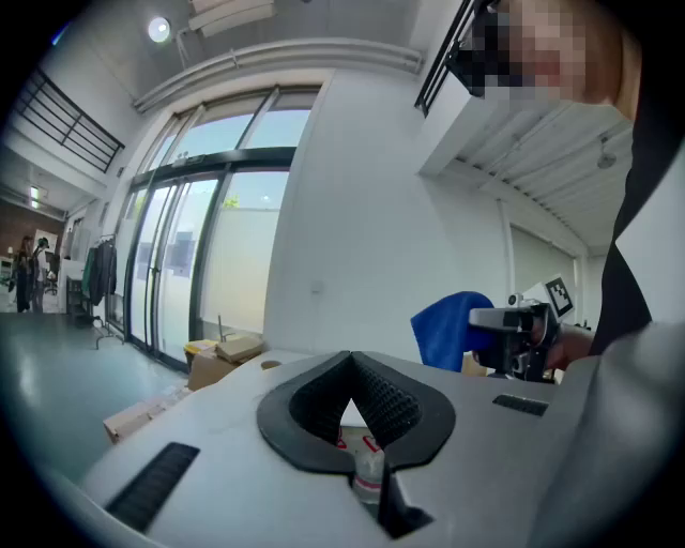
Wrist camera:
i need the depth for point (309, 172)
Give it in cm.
125.4 centimetres
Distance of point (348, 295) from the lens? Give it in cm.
117.5 centimetres
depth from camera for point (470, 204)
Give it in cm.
134.8 centimetres
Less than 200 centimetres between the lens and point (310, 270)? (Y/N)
Y
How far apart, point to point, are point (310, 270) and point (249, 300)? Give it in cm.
78.5 centimetres
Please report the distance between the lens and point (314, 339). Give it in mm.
1121 millimetres
